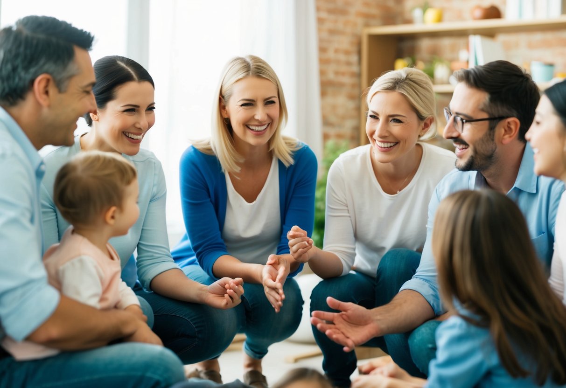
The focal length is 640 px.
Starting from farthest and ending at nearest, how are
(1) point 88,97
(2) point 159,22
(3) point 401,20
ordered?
(3) point 401,20 > (2) point 159,22 > (1) point 88,97

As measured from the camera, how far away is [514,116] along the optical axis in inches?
82.9

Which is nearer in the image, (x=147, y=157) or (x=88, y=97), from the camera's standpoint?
(x=88, y=97)

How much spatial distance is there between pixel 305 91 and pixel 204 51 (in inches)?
35.5

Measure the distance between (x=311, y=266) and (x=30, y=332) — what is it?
118 cm

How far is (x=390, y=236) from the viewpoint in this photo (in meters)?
2.46

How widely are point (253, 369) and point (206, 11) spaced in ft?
7.78

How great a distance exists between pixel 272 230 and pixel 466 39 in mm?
3160

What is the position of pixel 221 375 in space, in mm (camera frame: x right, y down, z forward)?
(-272, 800, 2820)

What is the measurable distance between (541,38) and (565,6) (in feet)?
1.08

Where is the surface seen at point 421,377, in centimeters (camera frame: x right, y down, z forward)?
(46, 62, 215)

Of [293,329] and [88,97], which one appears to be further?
[293,329]

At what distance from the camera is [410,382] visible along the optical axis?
5.23 feet

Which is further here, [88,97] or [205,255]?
[205,255]

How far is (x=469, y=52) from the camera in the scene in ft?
15.6

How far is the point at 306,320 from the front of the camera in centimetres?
332

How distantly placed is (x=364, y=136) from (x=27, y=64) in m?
3.77

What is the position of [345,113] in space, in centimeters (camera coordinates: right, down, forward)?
(50, -64, 512)

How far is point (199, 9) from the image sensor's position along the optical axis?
3984mm

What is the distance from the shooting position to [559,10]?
429 centimetres

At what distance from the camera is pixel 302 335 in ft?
10.9

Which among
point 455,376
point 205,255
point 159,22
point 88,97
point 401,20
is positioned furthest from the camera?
point 401,20

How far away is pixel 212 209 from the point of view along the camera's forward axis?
2457 mm
